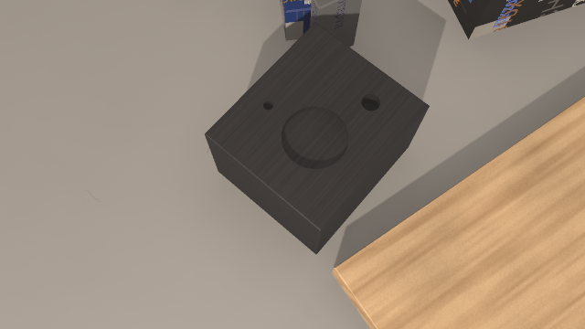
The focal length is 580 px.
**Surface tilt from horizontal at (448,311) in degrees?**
0 degrees

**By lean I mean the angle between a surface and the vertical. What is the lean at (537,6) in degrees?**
0 degrees

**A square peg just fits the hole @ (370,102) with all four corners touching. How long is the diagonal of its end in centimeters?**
0.8 cm

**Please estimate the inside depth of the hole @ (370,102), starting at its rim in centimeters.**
0.9 cm

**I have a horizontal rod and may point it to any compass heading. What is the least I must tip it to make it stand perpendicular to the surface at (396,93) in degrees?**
90 degrees

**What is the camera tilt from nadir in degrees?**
20 degrees

